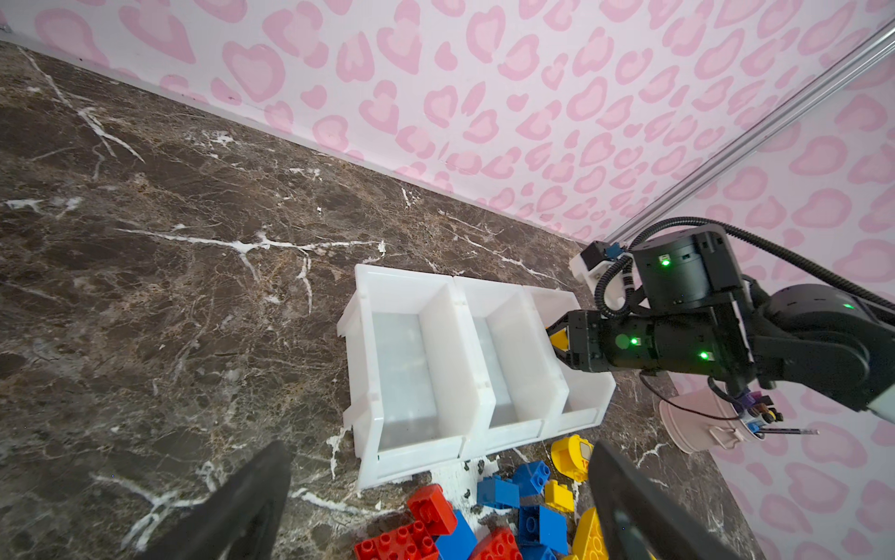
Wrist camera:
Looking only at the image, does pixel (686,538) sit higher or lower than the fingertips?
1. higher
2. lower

2. lower

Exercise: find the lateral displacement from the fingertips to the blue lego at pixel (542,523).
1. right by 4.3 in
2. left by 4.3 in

1. right by 4.3 in

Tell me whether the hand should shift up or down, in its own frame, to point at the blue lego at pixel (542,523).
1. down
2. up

1. down

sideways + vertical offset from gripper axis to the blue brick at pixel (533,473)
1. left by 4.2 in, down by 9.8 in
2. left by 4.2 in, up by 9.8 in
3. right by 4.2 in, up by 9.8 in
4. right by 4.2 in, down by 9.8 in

4. right by 4.2 in, down by 9.8 in

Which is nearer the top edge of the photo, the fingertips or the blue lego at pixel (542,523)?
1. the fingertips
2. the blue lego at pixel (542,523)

1. the fingertips

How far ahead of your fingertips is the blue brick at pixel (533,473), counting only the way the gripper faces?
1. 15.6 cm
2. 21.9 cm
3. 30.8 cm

1. 15.6 cm

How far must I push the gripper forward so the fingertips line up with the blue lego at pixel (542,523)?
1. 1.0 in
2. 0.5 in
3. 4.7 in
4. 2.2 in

3. 4.7 in

